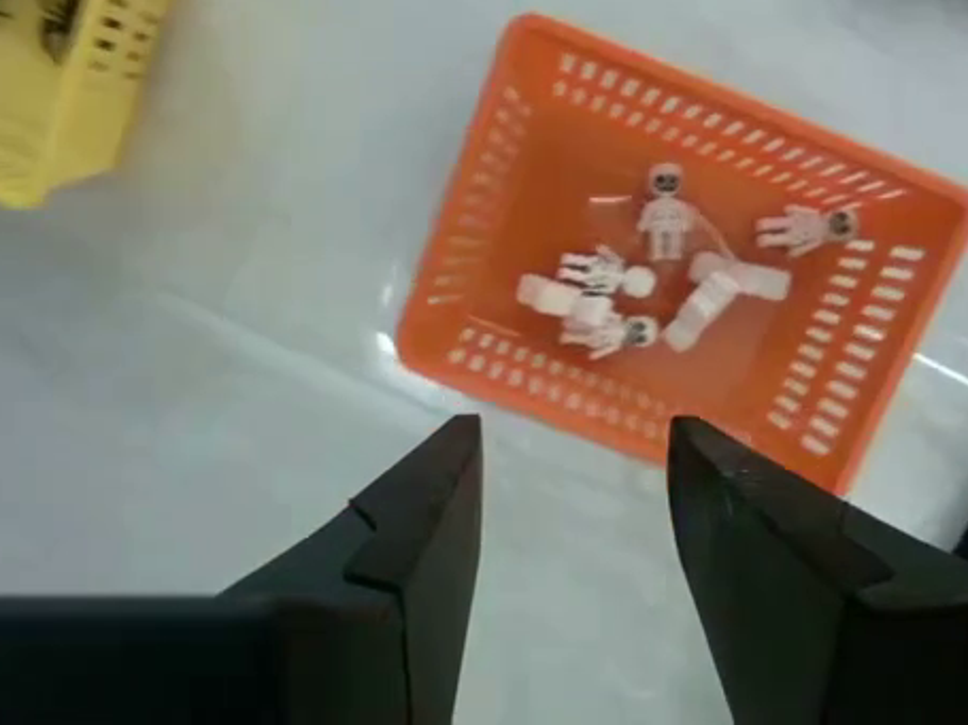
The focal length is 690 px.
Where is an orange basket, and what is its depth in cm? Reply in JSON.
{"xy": [594, 111], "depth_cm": 24.8}
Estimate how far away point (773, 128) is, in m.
0.21
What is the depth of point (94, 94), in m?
0.22
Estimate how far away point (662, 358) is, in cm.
26.8
